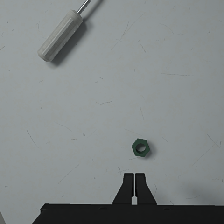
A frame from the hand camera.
What is the forward (approach-axis) distance from the jaw tips to the screwdriver at <61, 33>? Answer in a sentence. Answer: Looking down the gripper's axis, the fingertips are behind the screwdriver at <61, 33> by 5.1 cm.
Estimate the distance between the fingertips and the nut at <140, 152>. Answer in a sentence. Answer: The distance from the fingertips to the nut at <140, 152> is 6.0 cm.
Is the screwdriver at <61, 33> right of the gripper or left of it? Answer in a sentence. Answer: With the gripper as reference, the screwdriver at <61, 33> sits to the left.
